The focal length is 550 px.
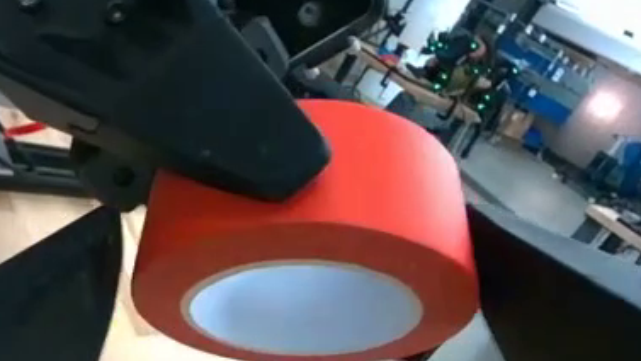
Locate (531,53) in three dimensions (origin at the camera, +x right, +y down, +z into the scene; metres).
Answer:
(2.071, -1.264, 5.696)

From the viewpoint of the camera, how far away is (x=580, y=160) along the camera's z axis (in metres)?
5.70

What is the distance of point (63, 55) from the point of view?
10.2cm

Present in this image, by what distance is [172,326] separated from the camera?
0.363ft

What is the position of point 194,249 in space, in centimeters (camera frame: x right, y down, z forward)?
(-2.0, 1.1, 8.8)

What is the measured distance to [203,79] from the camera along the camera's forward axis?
0.300ft

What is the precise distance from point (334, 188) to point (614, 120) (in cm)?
608.2

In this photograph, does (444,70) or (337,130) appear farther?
(444,70)

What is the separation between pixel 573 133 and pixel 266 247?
6139 mm

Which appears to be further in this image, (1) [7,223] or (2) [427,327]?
(1) [7,223]

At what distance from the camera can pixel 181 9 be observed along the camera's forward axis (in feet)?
0.33

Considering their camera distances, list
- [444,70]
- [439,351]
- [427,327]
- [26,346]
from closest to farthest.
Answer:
[26,346] < [427,327] < [439,351] < [444,70]

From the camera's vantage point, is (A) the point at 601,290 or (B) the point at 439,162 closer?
(A) the point at 601,290

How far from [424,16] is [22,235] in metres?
5.02

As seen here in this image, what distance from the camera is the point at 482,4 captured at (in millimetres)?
5292

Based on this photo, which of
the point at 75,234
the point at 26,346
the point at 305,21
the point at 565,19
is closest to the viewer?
the point at 26,346

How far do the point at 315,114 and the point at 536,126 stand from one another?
241.91 inches

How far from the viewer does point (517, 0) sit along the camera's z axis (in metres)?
5.39

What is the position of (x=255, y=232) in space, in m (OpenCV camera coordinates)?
(-0.010, 0.008, 0.085)

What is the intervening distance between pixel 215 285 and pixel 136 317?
1.437 ft

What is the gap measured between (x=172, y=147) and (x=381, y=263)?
39 millimetres

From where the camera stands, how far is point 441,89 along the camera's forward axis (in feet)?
12.45

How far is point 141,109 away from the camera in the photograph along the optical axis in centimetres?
9.2
